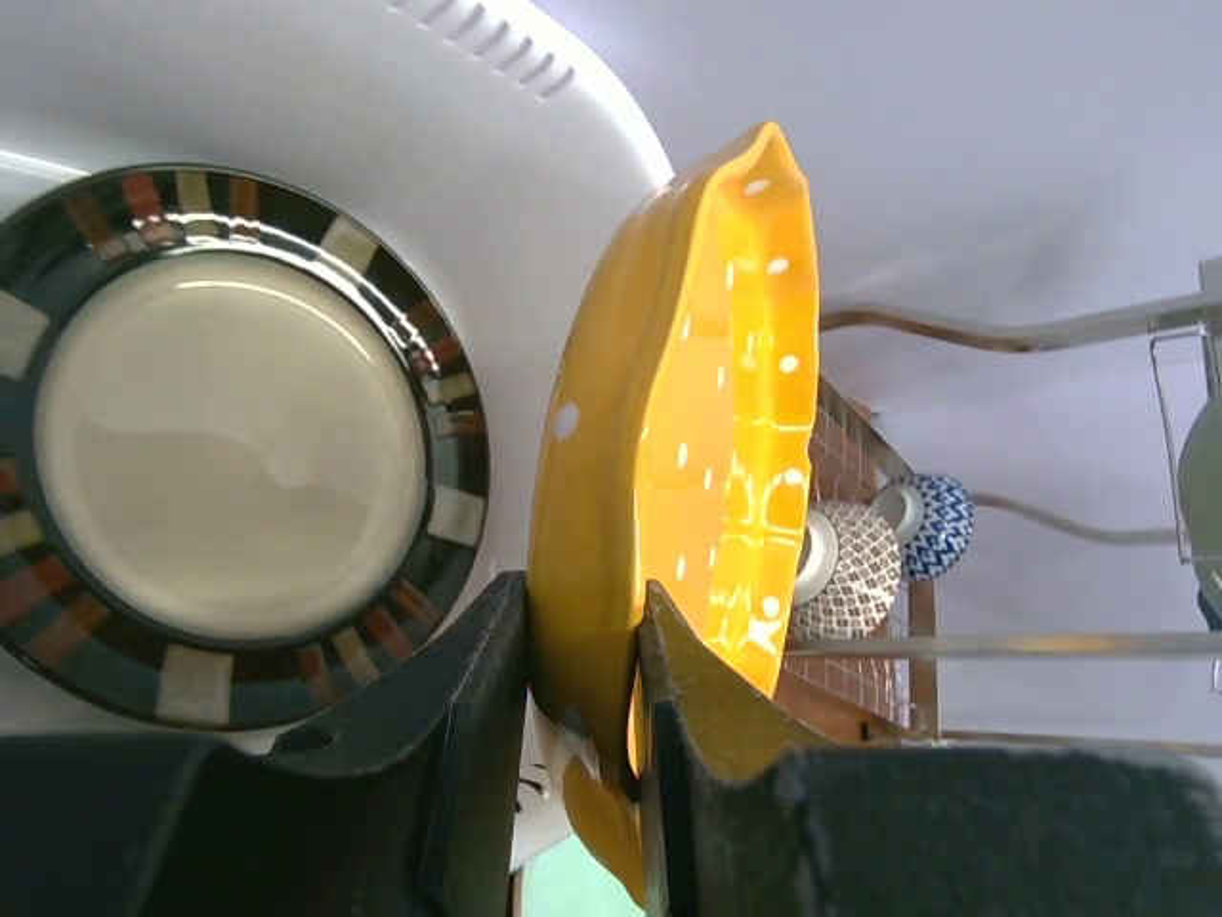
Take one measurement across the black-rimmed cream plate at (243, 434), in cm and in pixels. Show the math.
True size ~ 21.7 cm
Edges: (244, 174), (244, 726)
Size in pixels = 726 - 174 = 552 px
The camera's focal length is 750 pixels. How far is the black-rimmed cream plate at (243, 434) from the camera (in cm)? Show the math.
Distance from the camera = focal length * true size / size in pixels = 750 * 21.7 / 552 = 29.5 cm
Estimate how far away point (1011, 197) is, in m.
0.451
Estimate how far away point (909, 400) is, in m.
0.934
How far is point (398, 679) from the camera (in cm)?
9.0
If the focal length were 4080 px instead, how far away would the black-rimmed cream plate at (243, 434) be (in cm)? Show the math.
Distance from the camera = focal length * true size / size in pixels = 4080 * 21.7 / 552 = 160.4 cm
